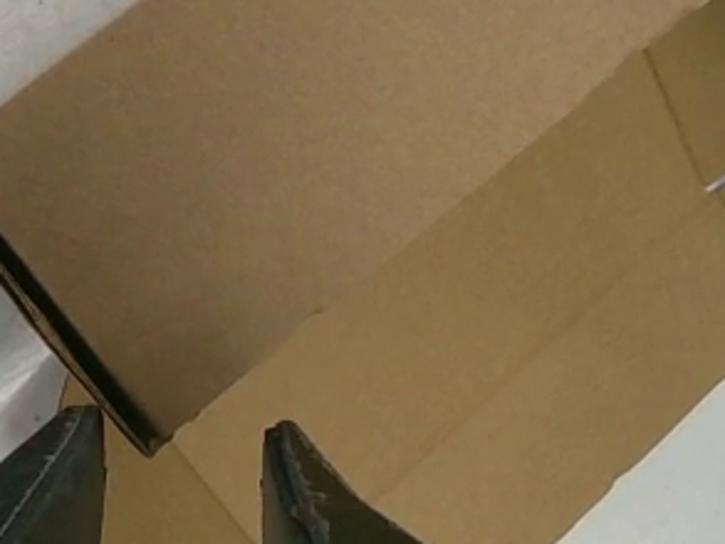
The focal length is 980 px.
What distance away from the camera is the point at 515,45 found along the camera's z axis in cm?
14.8

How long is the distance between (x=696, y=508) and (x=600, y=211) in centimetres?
11.4

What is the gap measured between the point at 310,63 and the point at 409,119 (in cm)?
1.7

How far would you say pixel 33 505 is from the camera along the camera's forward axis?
9.8 cm

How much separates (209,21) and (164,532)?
147 mm

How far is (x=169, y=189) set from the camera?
13.0cm

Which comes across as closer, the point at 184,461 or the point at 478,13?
the point at 478,13

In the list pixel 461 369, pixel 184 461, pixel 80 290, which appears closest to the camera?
pixel 80 290

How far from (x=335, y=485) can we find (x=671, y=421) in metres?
0.221

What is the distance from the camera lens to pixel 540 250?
0.911ft

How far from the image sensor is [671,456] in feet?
1.058

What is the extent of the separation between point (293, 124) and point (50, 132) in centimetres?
3.3

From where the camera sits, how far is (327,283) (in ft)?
0.455

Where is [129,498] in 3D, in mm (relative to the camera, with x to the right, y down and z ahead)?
(-57, 55, 230)

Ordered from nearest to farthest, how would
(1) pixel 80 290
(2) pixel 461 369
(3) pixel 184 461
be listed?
(1) pixel 80 290 → (3) pixel 184 461 → (2) pixel 461 369

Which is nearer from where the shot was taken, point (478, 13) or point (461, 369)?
point (478, 13)

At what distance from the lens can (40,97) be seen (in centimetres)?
12.4

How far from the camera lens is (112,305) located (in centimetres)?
12.7

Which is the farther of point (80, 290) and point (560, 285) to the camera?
point (560, 285)

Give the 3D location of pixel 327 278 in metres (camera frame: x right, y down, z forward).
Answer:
(-0.005, 0.001, 0.139)

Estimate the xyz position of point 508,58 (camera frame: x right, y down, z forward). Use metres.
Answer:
(0.021, -0.031, 0.147)

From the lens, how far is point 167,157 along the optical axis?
0.426 ft

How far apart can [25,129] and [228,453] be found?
136 mm
